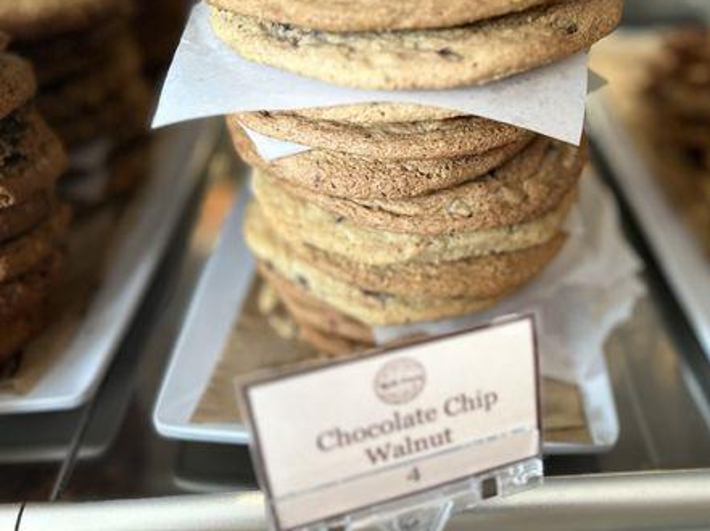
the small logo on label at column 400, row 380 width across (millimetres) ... 14
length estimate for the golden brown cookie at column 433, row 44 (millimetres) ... 105
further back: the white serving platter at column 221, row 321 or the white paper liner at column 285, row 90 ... white serving platter
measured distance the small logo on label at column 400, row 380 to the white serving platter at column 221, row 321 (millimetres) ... 138
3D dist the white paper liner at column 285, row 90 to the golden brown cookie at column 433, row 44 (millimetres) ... 43
